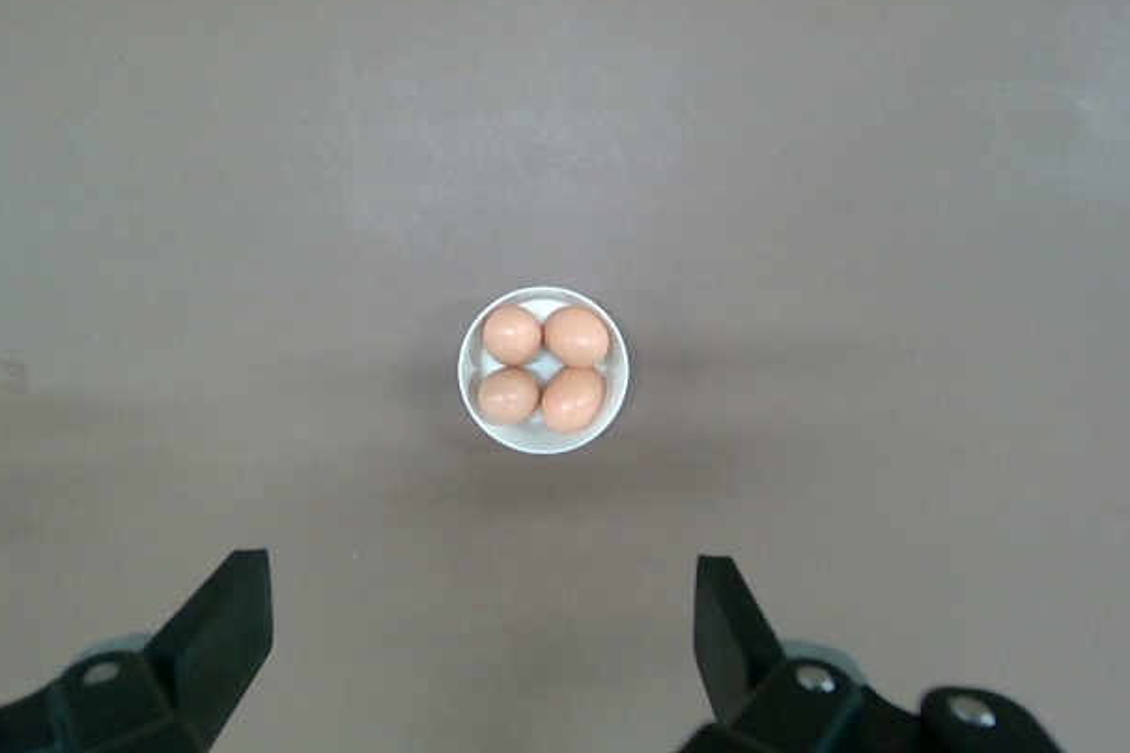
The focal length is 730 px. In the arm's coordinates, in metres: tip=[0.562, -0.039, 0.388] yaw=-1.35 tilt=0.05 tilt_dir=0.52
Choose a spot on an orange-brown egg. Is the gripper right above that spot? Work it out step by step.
Orange-brown egg: at (508, 393)
Going straight down, the gripper lands at: (523, 356)
Offset right in the picture: about -0.011 m
Offset up in the picture: about -0.025 m
Picture right, in the arm's axes = (cos(yaw), sin(yaw)) = (cos(-1.35), sin(-1.35)) = (0.219, -0.976)
Picture up, in the arm's axes = (-sin(yaw), cos(yaw)) = (0.976, 0.219)
Move = offset right * picture right + offset up * picture up = -0.011 * (0.219, -0.976) + (-0.025) * (0.976, 0.219) = (-0.027, 0.005) m
Target = tip + move = (0.562, -0.039) + (-0.027, 0.005) = (0.535, -0.034) m
Distance to move = sqrt((-0.027)^2 + 0.005^2) = 0.027 m
Lined up (within 0.02 m)? 0.027 >= 0.02, so no
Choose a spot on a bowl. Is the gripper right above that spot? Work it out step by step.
Bowl: at (529, 436)
Going straight down, the gripper lands at: (523, 356)
Offset right in the picture: about 0.003 m
Offset up in the picture: about -0.059 m
Picture right, in the arm's axes = (cos(yaw), sin(yaw)) = (cos(-1.35), sin(-1.35)) = (0.219, -0.976)
Picture up, in the arm's axes = (-sin(yaw), cos(yaw)) = (0.976, 0.219)
Move = offset right * picture right + offset up * picture up = 0.003 * (0.219, -0.976) + (-0.059) * (0.976, 0.219) = (-0.057, -0.016) m
Target = tip + move = (0.562, -0.039) + (-0.057, -0.016) = (0.505, -0.055) m
Distance to move = sqrt((-0.057)^2 + (-0.016)^2) = 0.059 m
Lined up (within 0.02 m)? 0.059 >= 0.02, so no
